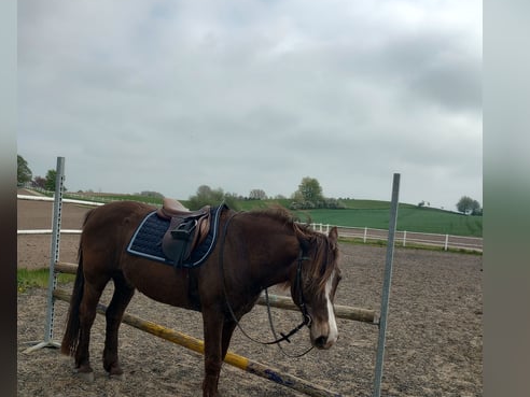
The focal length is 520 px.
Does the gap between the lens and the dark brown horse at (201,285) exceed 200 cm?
Yep

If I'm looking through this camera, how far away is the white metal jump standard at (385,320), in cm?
About 348.1 cm

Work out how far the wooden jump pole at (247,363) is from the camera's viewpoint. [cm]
About 351.0 cm

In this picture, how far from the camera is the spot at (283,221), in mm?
About 3318 mm

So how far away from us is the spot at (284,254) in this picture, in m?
About 3.205 m

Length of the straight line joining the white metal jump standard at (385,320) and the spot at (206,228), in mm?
About 1338 mm

